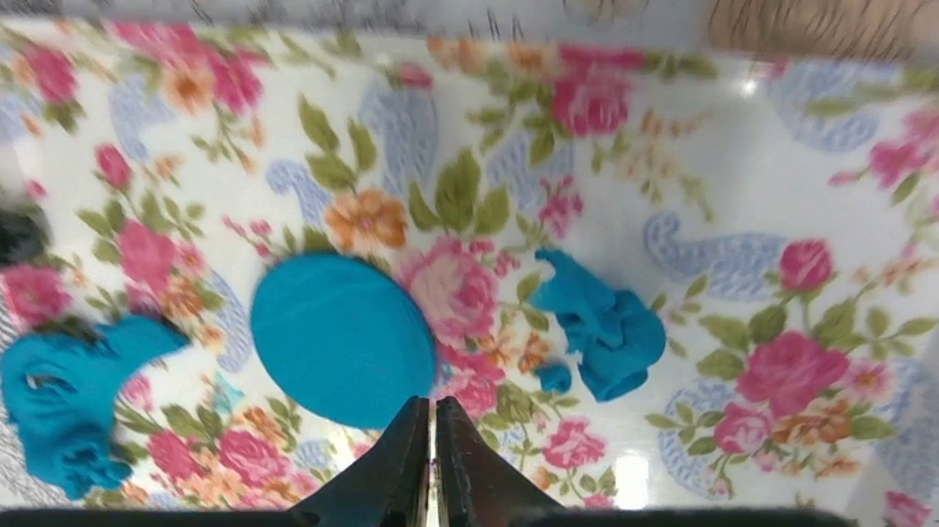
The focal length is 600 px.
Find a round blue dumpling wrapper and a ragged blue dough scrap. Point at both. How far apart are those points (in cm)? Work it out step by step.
Round blue dumpling wrapper: at (342, 336), depth ≈ 19.0 cm
Ragged blue dough scrap: at (613, 330), depth ≈ 15.7 cm
Offset in the image plane ≈ 7.6 cm
Depth offset = 19.0 - 15.7 = 3.3 cm
Total distance = √(offset in the image plane² + depth offset²) = √(7.6² + 3.3²) = 8.3 cm
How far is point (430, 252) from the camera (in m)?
0.172
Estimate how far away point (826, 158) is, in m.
0.134
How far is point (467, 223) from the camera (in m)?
0.165
